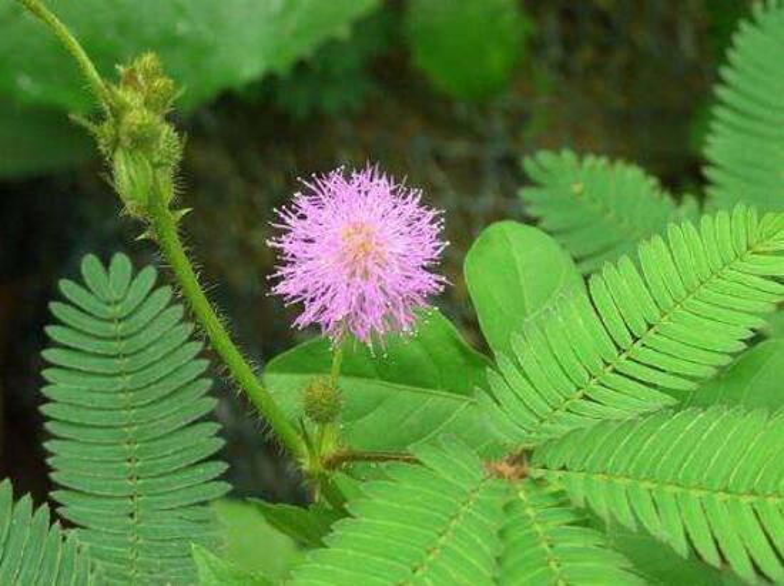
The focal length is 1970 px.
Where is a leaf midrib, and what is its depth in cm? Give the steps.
Location: (639, 341)
Opposite edges: (530, 432), (750, 247)
Span in pixels = √((750 - 530)² + (432 - 247)²) = 287 px
Physical span ≈ 3.1 cm
Distance from the camera = focal length · physical span / span in pixels = 1970 · 3.1 / 287 = 21.3 cm
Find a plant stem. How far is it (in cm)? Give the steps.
Location: (217, 330)
Opposite edges: (151, 204), (297, 458)
Span in pixels = √((297 - 151)² + (458 - 204)²) = 293 px
Physical span ≈ 3.2 cm
Distance from the camera = focal length · physical span / span in pixels = 1970 · 3.2 / 293 = 21.5 cm
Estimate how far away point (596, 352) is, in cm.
21.5
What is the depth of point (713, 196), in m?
0.285
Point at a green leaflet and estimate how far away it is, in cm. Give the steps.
Location: (392, 388)
Opposite edges: (267, 382), (481, 385)
Span in pixels = √((481 - 267)² + (385 - 382)²) = 214 px
Physical span ≈ 2.6 cm
Distance from the camera = focal length · physical span / span in pixels = 1970 · 2.6 / 214 = 23.9 cm
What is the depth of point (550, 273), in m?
0.242
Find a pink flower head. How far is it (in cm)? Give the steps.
Location: (358, 254)
Opposite edges: (338, 168), (379, 337)
Span in pixels = √((379 - 338)² + (337 - 168)²) = 174 px
Physical span ≈ 2.0 cm
Distance from the camera = focal length · physical span / span in pixels = 1970 · 2.0 / 174 = 22.6 cm
